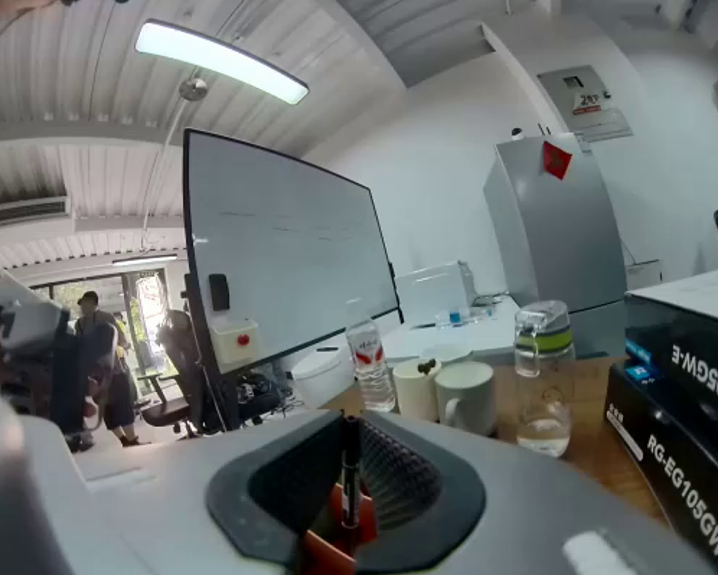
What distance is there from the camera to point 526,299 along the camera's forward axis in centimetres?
99.5

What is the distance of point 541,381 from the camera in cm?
17.2

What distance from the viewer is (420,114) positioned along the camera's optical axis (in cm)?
165.8

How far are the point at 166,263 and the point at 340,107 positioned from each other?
15.804 feet

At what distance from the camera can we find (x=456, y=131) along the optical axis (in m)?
1.507

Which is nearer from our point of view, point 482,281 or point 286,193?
point 286,193

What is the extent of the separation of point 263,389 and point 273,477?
1.545m

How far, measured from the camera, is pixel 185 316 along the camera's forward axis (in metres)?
1.210

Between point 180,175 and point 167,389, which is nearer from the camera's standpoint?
point 180,175

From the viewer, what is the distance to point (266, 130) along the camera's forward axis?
6.843 feet

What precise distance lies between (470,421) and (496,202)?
1.340m

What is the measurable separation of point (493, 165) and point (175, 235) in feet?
16.874

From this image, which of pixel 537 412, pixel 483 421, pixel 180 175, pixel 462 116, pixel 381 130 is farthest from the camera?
pixel 180 175

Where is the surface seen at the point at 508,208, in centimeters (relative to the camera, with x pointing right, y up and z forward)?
(77.8, 42.5, 99.9)

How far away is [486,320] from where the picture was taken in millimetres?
780

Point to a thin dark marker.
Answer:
(348, 480)

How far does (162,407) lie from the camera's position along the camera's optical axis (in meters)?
1.324

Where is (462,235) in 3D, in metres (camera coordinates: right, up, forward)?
(0.785, 0.403, 1.576)
